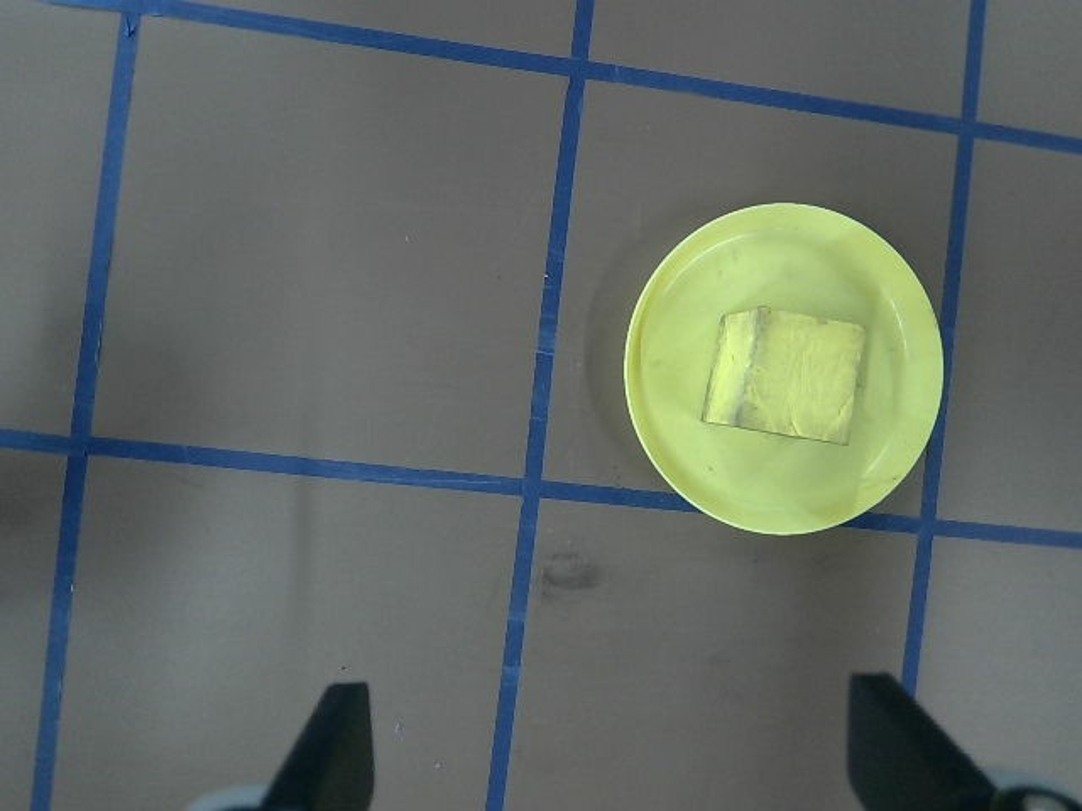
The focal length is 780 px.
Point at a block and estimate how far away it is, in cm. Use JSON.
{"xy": [783, 375], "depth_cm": 39.0}
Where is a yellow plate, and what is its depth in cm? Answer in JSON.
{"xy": [790, 257], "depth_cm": 45.0}
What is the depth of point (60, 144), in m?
0.41
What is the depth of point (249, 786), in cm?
42.7
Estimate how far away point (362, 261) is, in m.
0.43
